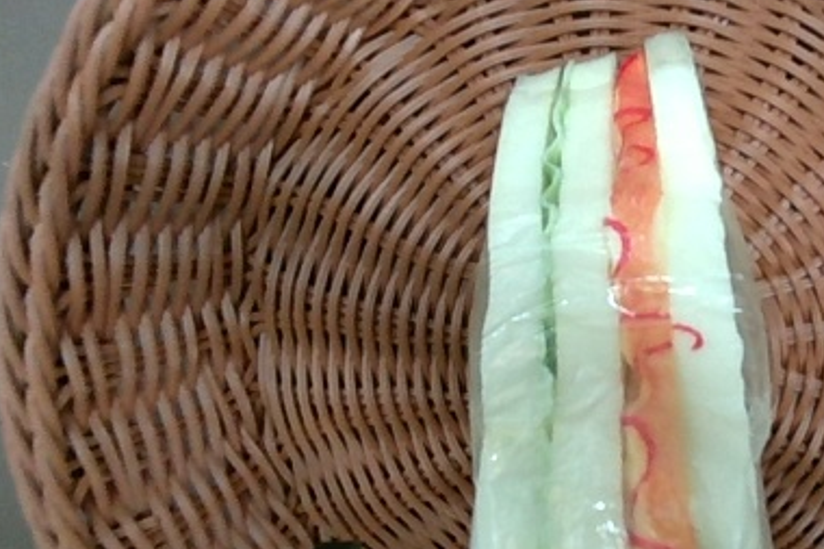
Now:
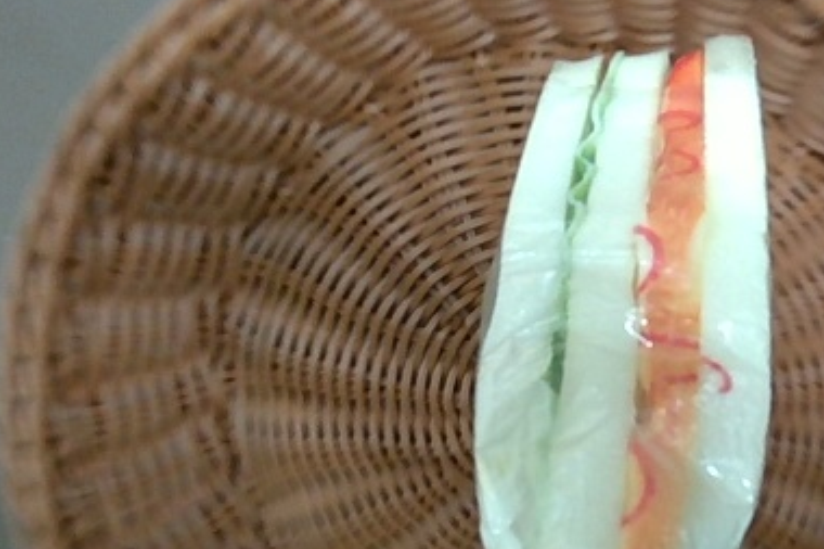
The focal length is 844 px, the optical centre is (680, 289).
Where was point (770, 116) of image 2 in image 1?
out of view
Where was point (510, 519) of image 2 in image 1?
moved
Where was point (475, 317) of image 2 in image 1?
hidden
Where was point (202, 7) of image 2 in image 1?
out of view
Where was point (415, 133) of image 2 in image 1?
[467, 43]
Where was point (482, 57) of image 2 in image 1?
out of view
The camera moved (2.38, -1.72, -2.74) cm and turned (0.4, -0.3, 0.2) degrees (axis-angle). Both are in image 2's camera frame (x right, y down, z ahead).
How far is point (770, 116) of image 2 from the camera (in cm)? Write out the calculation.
Match in image 1: out of view, so can't triangulate
Depth ≈ 25.3 cm
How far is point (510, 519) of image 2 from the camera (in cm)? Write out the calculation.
Match in image 1: it moved, so can't triangulate
Depth ≈ 13.1 cm
